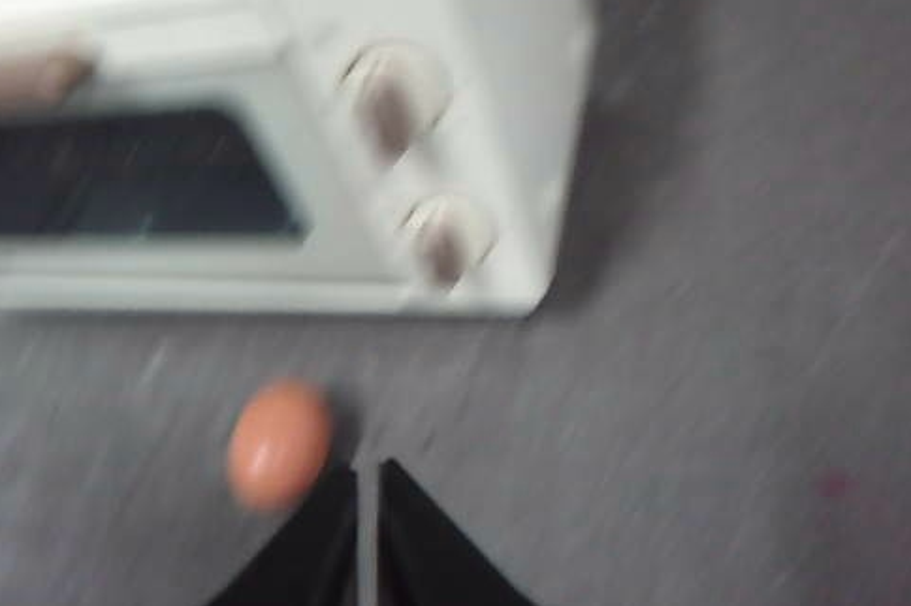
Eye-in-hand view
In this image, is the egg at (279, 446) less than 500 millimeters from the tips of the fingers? yes
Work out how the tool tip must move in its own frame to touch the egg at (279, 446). left: 36 millimeters; down: 123 millimeters; forward: 207 millimeters
